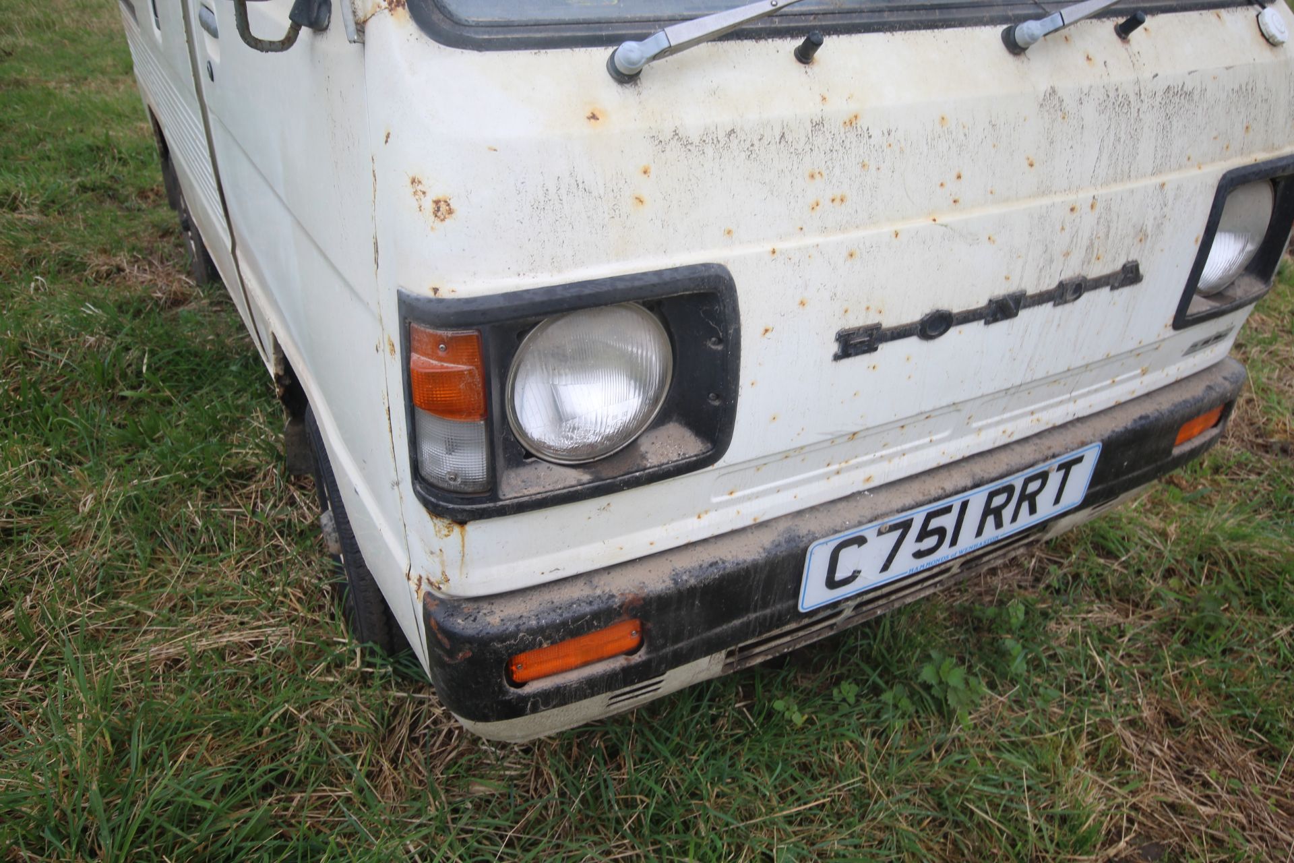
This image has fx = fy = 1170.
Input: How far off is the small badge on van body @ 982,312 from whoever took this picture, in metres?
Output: 1.380
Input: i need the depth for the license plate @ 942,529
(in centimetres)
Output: 148.5
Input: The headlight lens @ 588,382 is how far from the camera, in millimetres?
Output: 1195
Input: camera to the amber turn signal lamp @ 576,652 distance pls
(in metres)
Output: 1.275
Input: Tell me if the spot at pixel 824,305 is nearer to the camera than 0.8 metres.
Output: Nope
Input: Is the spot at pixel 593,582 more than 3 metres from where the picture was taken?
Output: Nope
